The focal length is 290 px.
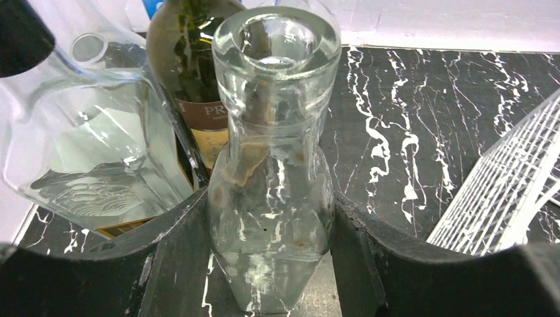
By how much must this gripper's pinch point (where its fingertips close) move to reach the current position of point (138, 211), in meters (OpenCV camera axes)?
(-0.079, 0.012, 0.019)

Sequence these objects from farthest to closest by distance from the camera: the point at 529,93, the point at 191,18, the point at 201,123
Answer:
1. the point at 529,93
2. the point at 201,123
3. the point at 191,18

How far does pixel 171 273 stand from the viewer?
8.7 centimetres

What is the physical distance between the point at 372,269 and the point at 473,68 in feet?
1.54

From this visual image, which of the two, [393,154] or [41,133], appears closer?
[41,133]

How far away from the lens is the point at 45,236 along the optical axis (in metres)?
0.30

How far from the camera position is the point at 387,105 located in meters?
0.39

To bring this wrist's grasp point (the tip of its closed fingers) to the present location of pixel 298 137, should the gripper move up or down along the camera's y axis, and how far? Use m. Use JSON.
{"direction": "up", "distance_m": 0.025}

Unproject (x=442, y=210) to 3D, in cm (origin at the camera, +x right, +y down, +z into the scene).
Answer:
(18.4, 5.4, 31.0)

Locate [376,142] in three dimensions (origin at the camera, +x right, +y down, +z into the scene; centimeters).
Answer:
(12.7, -2.4, 35.8)

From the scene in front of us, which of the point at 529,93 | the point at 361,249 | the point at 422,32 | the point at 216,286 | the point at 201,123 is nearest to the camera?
the point at 361,249

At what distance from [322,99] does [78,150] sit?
0.11m

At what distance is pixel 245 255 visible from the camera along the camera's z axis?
0.12 meters

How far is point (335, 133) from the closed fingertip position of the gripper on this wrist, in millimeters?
238

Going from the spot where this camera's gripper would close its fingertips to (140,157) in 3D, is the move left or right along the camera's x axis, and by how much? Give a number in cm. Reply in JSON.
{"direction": "left", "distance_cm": 6.5}

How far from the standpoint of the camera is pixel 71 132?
0.12 metres

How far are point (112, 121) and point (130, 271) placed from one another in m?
0.10

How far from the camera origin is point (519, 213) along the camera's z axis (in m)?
0.15

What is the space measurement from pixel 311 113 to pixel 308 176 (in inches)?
1.07

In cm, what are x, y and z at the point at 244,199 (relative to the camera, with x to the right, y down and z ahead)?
(-1.1, 1.4, 10.6)

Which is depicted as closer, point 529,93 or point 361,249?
point 361,249

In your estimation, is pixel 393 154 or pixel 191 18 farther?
pixel 393 154

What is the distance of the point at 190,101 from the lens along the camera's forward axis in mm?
173

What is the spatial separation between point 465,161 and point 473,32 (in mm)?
242

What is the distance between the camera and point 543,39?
44.2cm

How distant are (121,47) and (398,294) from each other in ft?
0.87

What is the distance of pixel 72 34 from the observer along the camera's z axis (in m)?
0.21
